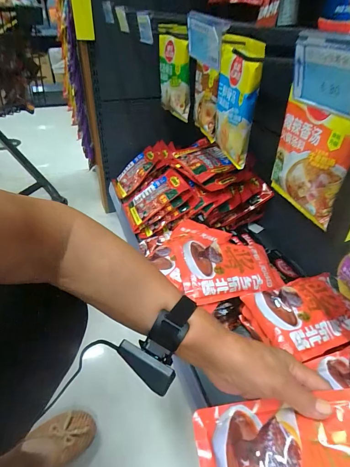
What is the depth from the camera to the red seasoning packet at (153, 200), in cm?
90.4
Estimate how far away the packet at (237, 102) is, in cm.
61.8
